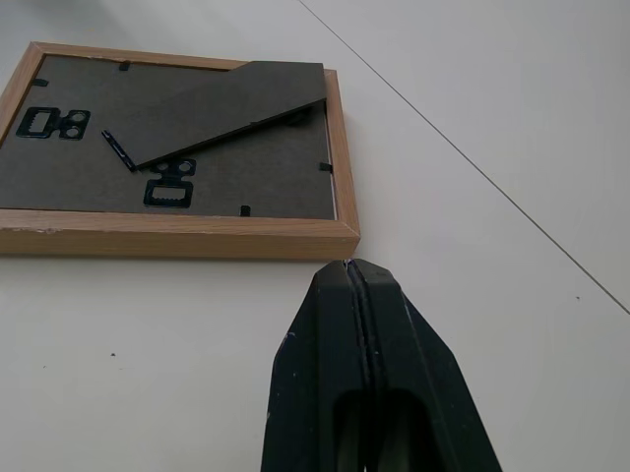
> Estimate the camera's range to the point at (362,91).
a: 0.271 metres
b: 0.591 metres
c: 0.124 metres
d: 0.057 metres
a: 0.271 metres
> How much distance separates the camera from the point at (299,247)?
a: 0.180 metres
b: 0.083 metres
a: 0.180 metres
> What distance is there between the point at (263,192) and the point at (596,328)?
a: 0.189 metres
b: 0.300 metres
a: 0.189 metres
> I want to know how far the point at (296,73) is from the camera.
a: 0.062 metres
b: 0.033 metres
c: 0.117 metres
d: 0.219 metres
d: 0.219 metres
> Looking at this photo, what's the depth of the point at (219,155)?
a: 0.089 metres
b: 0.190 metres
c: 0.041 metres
b: 0.190 metres
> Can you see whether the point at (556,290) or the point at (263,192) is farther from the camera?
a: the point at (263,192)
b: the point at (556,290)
b: the point at (556,290)
